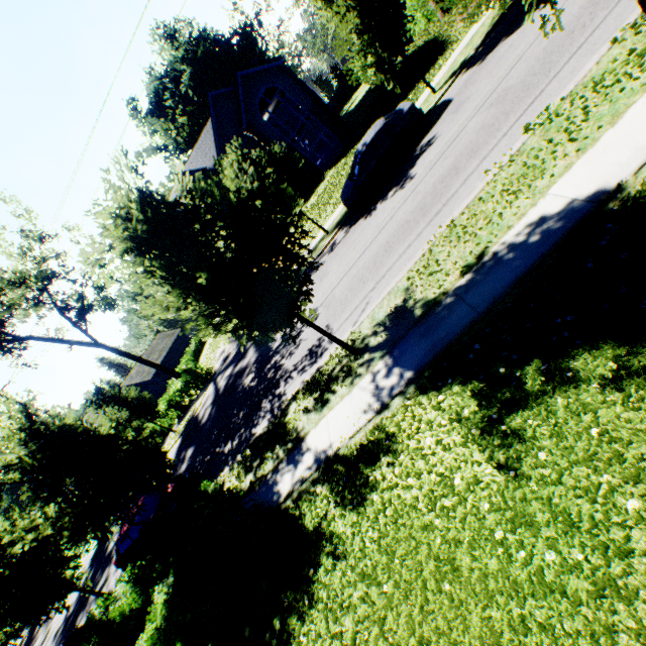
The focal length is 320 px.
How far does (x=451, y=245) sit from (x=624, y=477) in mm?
5394

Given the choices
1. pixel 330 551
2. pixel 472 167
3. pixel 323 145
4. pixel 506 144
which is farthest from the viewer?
pixel 323 145

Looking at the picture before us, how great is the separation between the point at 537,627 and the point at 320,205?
75.4 feet

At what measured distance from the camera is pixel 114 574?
55.8ft

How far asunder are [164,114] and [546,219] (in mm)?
76550

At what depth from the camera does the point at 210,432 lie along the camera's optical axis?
1630 cm

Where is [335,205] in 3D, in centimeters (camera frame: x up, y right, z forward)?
(743, 80, 2042)

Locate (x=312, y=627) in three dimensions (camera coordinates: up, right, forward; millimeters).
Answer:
(-4391, -153, 4660)

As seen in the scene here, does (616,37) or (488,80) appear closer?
(616,37)

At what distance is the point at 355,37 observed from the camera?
1338 cm

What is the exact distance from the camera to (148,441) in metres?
9.73

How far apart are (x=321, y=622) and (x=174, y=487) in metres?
10.0

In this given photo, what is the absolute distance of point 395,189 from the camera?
41.7ft

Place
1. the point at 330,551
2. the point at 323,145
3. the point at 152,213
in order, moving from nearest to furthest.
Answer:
the point at 330,551
the point at 152,213
the point at 323,145

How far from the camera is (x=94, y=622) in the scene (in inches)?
343

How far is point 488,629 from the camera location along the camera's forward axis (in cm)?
292

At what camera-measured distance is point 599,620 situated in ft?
7.83

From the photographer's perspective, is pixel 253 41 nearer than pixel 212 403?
No

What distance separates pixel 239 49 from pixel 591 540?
257ft

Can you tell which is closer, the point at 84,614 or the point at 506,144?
the point at 506,144

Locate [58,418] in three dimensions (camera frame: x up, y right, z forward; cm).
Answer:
(-264, -734, 895)

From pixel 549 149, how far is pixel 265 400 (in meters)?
10.8

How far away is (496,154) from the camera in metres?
7.92
